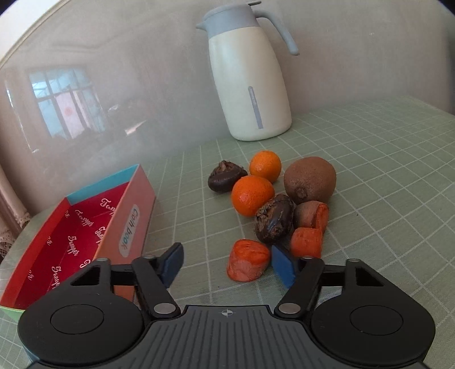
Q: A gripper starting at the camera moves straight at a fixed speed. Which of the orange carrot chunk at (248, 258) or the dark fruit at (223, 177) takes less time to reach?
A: the orange carrot chunk
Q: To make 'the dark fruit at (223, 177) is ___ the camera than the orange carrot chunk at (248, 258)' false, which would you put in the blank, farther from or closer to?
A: closer to
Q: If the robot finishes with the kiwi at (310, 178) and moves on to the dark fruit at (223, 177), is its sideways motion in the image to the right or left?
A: left
